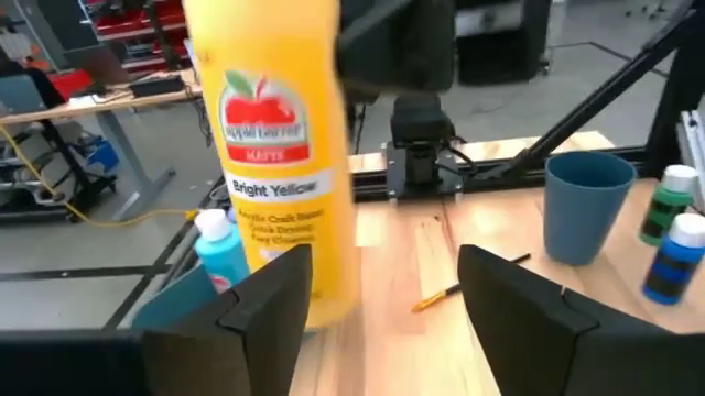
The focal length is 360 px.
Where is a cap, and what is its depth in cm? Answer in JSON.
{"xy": [212, 221], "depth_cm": 34.4}
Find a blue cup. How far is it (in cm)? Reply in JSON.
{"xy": [590, 176], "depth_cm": 41.8}
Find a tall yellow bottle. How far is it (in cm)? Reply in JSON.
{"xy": [262, 39], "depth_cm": 11.2}
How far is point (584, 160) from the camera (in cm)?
41.6
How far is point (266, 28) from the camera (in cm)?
11.0
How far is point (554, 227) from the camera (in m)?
0.420
